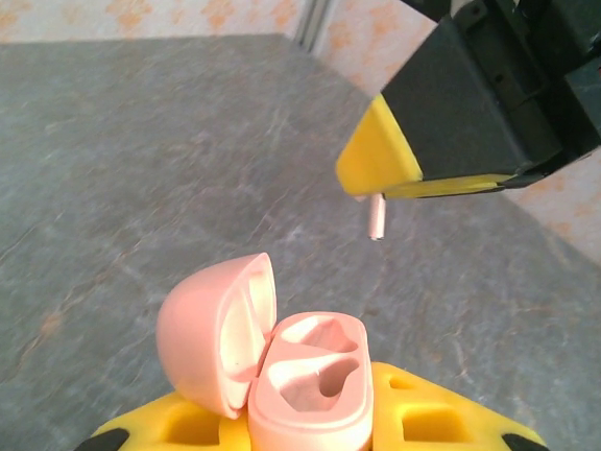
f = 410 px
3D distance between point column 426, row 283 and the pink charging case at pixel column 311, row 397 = 13.9 in
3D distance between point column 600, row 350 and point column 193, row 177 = 17.8 in
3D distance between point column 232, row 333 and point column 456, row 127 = 4.3 in
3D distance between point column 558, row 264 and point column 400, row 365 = 12.4 in
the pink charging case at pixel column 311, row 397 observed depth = 2.8 in
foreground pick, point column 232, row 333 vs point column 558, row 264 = point column 232, row 333
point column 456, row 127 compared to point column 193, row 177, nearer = point column 456, row 127
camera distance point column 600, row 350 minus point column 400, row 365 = 3.7 in
